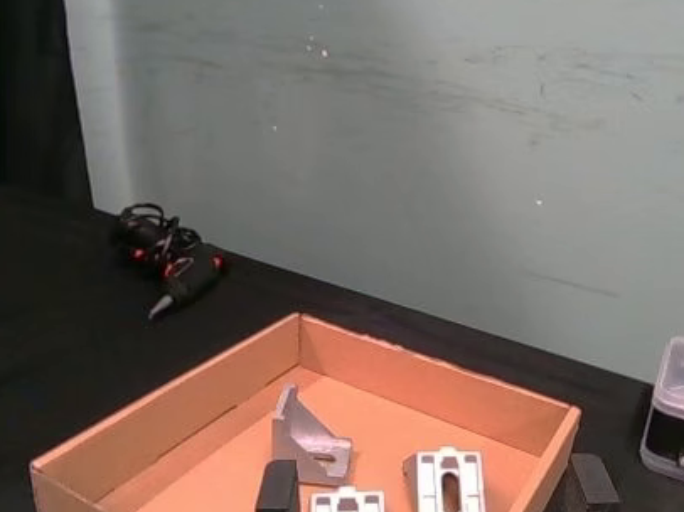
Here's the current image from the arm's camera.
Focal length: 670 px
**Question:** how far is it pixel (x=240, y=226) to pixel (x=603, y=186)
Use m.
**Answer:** About 0.571 m

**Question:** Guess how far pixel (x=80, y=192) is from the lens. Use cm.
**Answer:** About 105.7 cm

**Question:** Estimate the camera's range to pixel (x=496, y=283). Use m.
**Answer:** About 0.828 m

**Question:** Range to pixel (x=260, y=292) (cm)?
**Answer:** About 58.9 cm

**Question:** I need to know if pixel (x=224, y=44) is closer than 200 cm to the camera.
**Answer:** Yes

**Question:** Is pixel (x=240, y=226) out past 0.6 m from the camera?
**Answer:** Yes

